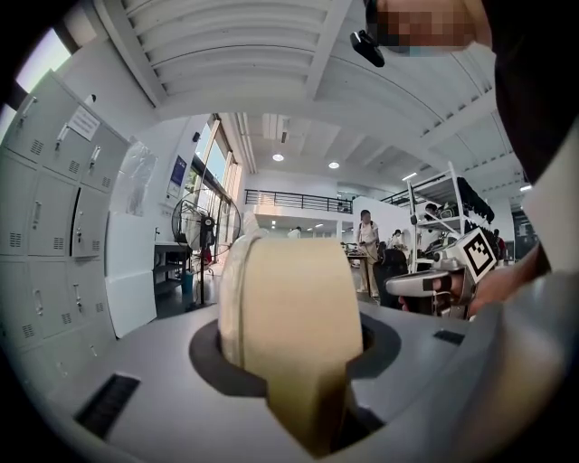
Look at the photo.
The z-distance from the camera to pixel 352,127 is 1.42 m.
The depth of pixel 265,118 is 3.90 m.
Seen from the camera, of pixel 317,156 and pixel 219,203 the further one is pixel 317,156.
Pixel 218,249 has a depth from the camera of 4.44 m.
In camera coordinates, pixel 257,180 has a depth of 6.60 m.
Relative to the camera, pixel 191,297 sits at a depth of 1.59 m.
